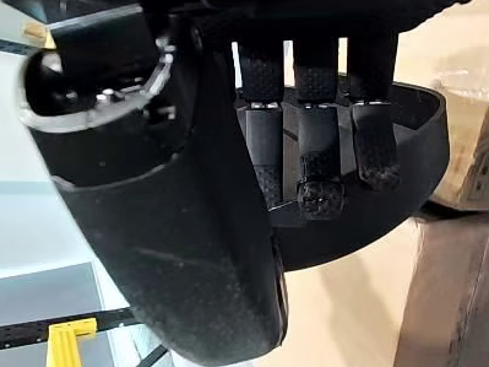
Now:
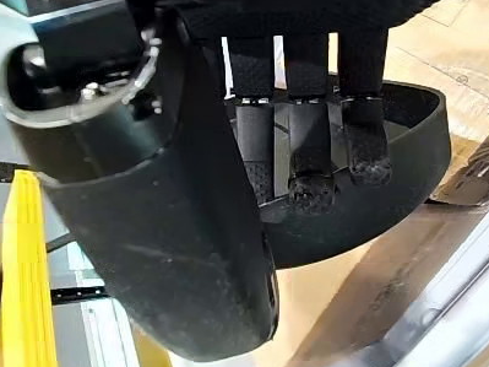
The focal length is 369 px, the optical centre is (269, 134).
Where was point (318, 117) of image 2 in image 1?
moved
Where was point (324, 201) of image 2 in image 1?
moved
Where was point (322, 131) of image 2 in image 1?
moved
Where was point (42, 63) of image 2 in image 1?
on the gripper
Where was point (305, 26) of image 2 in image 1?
on the gripper
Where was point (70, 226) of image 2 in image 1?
on the gripper
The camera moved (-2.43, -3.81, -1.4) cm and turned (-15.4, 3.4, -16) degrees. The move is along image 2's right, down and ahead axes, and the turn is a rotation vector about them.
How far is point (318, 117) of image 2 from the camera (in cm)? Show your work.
Same point in image 1: it moved, so can't triangulate
Depth by eye ≈ 12.8 cm
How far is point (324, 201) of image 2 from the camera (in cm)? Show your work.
Same point in image 1: it moved, so can't triangulate
Depth by eye ≈ 12.2 cm
